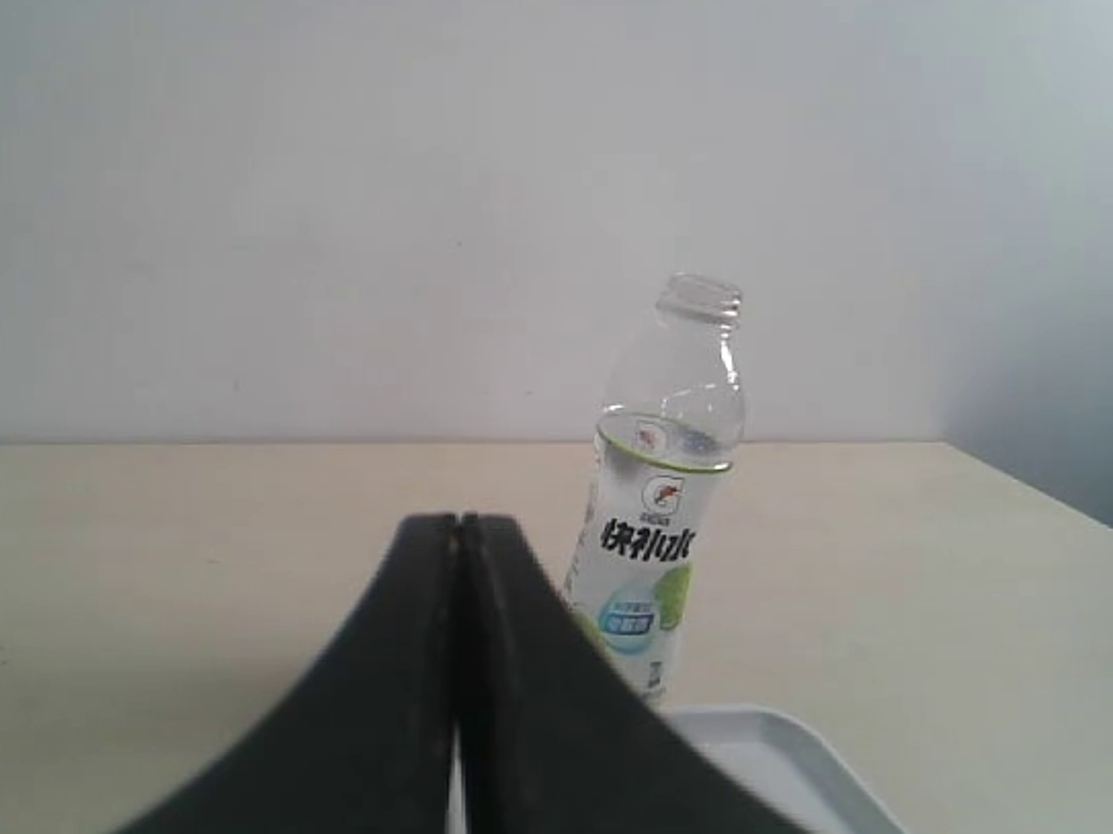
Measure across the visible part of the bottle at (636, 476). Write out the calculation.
True span ≈ 5.5 cm
Edges: (597, 465), (709, 498)
Apparent span = sqrt((709 - 597)^2 + (498 - 465)^2) = 117 px
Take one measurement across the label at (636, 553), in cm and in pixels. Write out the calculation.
True span ≈ 5.7 cm
Edges: (579, 539), (692, 568)
Apparent span = sqrt((692 - 579)^2 + (568 - 539)^2) = 117 px
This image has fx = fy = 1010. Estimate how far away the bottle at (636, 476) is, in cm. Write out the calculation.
Depth = focal length * true span / apparent span = 1010 * 5.5 / 117 = 47.5 cm
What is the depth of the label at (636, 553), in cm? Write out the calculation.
Depth = focal length * true span / apparent span = 1010 * 5.7 / 117 = 49.2 cm
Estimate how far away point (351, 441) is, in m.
0.772
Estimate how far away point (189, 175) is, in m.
0.647
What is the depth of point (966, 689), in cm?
61.6
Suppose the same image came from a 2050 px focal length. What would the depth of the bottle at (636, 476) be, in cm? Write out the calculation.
Depth = focal length * true span / apparent span = 2050 * 5.5 / 117 = 96.4 cm
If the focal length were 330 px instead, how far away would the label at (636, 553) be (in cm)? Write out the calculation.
Depth = focal length * true span / apparent span = 330 * 5.7 / 117 = 16.1 cm
